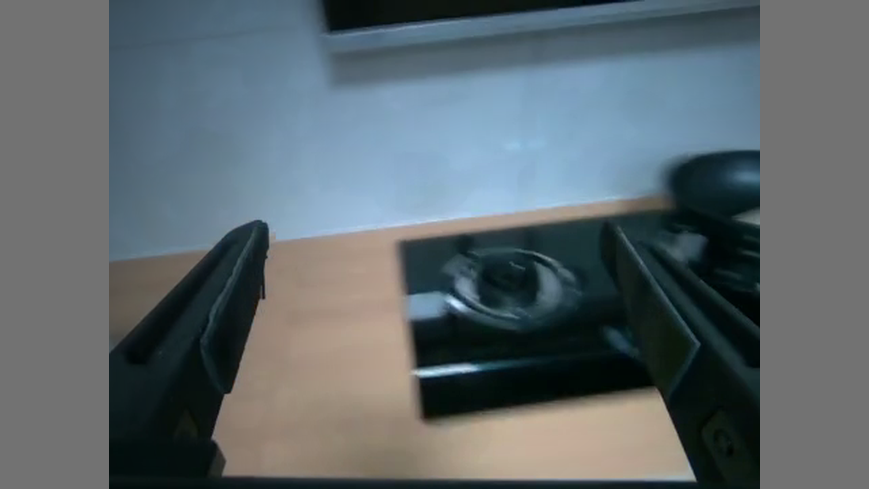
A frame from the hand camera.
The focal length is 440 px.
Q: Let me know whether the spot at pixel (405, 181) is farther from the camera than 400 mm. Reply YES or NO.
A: YES
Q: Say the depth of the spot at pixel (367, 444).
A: 532 mm
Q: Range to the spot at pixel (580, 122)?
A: 923 mm
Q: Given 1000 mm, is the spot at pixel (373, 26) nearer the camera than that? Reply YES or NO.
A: YES
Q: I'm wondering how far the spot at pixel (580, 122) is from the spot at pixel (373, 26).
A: 461 mm
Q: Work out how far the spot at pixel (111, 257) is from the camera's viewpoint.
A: 930 mm
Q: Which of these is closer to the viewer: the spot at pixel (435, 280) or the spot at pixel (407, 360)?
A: The spot at pixel (407, 360)
